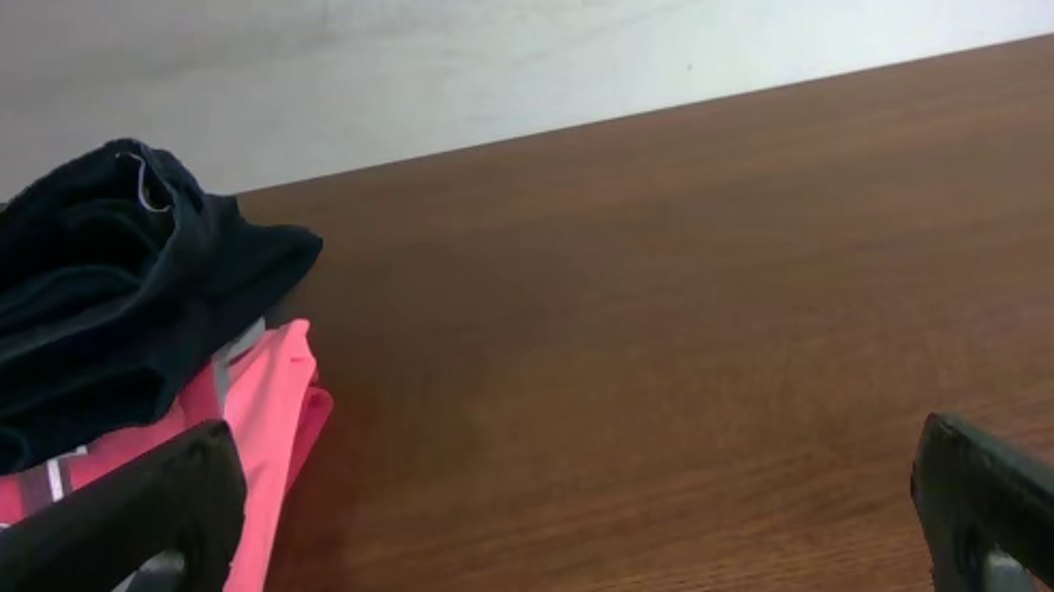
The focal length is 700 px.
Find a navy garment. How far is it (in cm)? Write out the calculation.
Position in the image: (80, 289)
Edges: (38, 179), (140, 424)
Size in the image = √((140 − 38)² + (424 − 179)²) = 265 px
True size ≈ 8.1 cm
Distance = focal length × true size / size in the image = 700 × 8.1 / 265 = 21.4 cm
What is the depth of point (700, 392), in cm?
32.9
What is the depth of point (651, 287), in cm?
40.6
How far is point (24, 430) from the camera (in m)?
0.196
